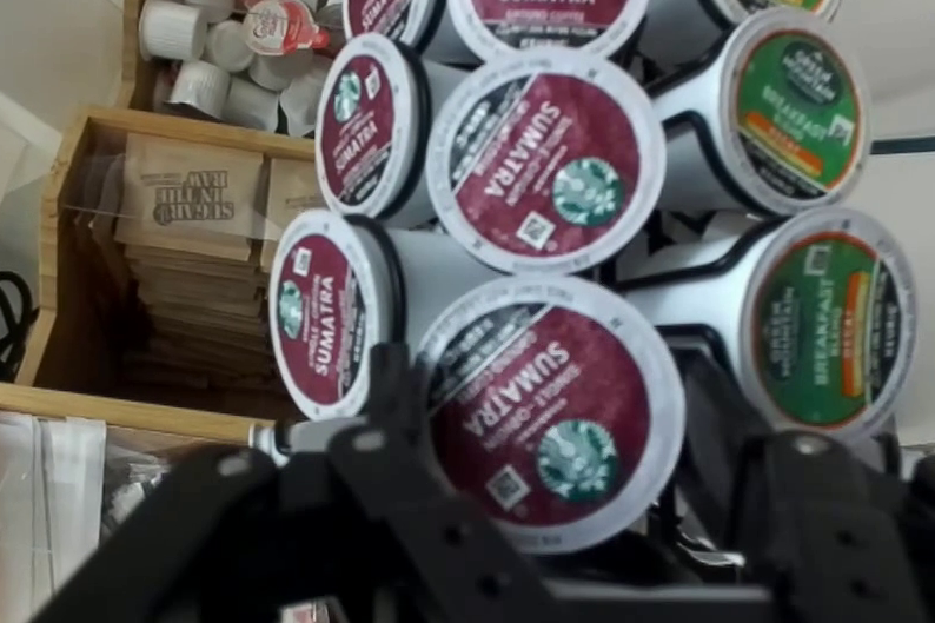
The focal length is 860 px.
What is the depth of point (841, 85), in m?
0.172
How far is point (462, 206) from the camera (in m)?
0.160
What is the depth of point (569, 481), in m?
0.143
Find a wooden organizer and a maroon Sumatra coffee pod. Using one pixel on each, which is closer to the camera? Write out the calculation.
Wooden organizer: at (87, 399), depth ≈ 32.5 cm
Maroon Sumatra coffee pod: at (561, 416), depth ≈ 14.4 cm
Depths: 14.4 < 32.5
Closer: maroon Sumatra coffee pod
